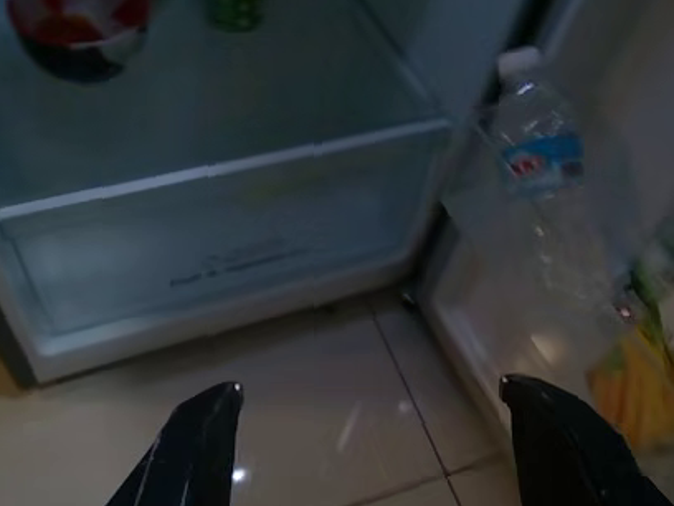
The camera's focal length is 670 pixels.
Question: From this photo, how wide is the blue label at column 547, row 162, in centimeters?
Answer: 3.3cm wide.

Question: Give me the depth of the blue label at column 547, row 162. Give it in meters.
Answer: Its depth is about 0.422m.

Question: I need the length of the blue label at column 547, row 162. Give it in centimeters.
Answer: Estimated 4.8cm.

